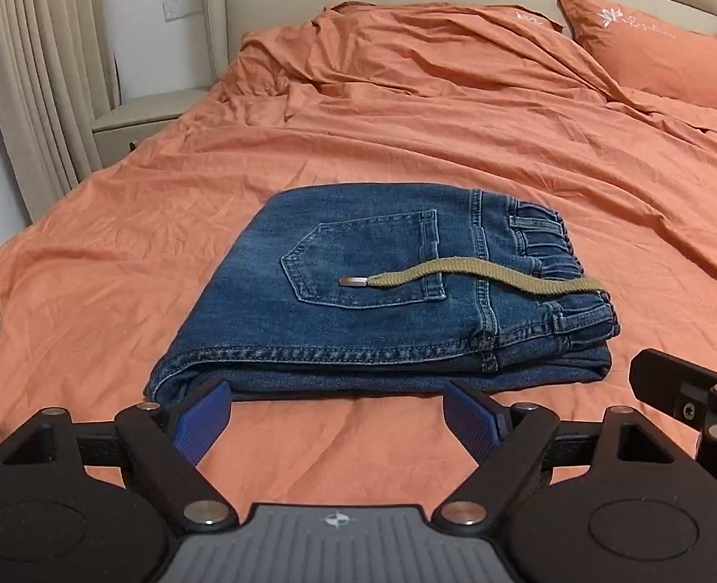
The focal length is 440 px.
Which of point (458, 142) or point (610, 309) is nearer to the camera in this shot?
point (610, 309)

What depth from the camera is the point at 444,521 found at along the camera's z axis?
0.196 ft

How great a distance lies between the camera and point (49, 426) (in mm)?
76

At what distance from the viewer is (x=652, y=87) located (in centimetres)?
94.2

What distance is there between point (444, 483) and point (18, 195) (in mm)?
1493

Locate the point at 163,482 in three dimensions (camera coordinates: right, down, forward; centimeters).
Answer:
(-3.4, 3.4, 6.6)

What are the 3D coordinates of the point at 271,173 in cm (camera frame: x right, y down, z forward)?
(-11.6, -15.9, 56.8)

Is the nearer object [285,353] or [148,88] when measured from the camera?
[285,353]

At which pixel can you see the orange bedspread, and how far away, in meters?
(598,217), 0.487 meters

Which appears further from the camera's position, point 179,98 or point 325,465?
point 179,98

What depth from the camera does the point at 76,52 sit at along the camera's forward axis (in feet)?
3.59

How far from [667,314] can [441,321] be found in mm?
250

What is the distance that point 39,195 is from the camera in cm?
104.9

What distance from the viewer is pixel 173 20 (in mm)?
1324

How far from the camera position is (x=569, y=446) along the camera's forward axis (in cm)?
9.1

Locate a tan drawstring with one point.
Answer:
(473,265)

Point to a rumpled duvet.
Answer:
(393,53)

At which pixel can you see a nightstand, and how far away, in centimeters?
(141, 124), 121.5 centimeters

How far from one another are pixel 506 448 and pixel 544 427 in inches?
0.60

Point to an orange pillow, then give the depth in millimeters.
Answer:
[657, 53], 923 millimeters

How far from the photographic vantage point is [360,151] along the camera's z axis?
0.59 m

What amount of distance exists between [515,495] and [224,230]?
0.44 m
